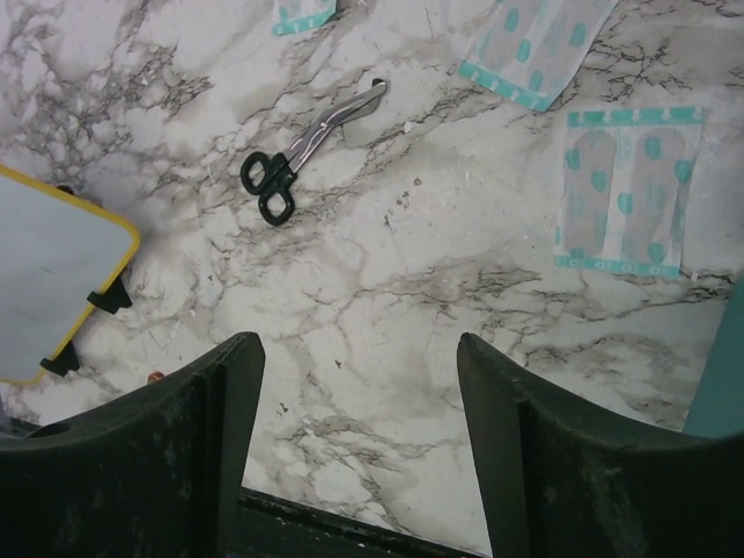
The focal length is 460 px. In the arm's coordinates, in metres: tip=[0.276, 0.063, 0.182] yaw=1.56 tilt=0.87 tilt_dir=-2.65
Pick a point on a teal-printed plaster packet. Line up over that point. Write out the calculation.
Teal-printed plaster packet: pixel (629, 157)
Spot straight below the gripper: (497, 279)
Offset right in the picture ≈ 0.071 m
Offset up in the picture ≈ 0.071 m
Picture right, in the arm's axes = (cos(yaw), sin(yaw)) = (cos(1.56), sin(1.56)) = (0.011, 1.000)
Picture up, in the arm's axes = (-sin(yaw), cos(yaw)) = (-1.000, 0.011)
Move = offset right × picture right + offset up × picture up = 0.071 × (0.011, 1.000) + 0.071 × (-1.000, 0.011) = (-0.070, 0.072) m
Goal = tip + move = (0.276, 0.063) + (-0.070, 0.072) = (0.206, 0.135) m
Distance to move = √((-0.070)² + 0.072²) = 0.100 m
Already lined up (within 0.02 m)? 0.100 ≥ 0.02, so no
